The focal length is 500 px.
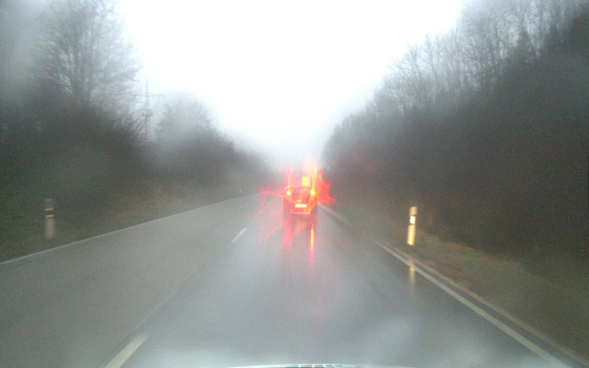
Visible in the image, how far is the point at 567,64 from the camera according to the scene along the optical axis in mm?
14196

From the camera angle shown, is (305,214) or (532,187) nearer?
(532,187)

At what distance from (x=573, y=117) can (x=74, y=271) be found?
1219cm

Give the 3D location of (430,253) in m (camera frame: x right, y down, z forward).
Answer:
(2.97, 1.57, 11.19)

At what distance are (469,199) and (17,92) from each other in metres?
19.3

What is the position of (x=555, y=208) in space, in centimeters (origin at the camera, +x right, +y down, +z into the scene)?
(685, 70, 1326)

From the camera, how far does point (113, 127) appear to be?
89.9 feet

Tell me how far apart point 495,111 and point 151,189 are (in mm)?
22419

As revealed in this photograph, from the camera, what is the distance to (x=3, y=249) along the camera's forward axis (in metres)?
11.0

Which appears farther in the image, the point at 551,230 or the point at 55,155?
the point at 55,155

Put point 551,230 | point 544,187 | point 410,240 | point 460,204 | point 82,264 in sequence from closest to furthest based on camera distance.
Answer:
point 82,264
point 410,240
point 551,230
point 544,187
point 460,204

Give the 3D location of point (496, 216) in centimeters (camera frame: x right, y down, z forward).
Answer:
(708, 120, 1781)

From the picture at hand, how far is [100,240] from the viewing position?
13.6 meters

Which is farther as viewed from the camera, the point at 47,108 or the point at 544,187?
the point at 47,108

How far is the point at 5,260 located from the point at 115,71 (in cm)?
2518

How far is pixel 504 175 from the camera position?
17.7m

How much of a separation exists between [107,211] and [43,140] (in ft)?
13.1

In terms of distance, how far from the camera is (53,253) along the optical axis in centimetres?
1062

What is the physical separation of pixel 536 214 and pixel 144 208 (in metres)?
19.7

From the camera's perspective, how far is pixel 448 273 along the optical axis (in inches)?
341

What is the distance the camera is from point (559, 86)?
14.4 m

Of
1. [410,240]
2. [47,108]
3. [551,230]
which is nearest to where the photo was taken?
[410,240]

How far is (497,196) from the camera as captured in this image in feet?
63.0
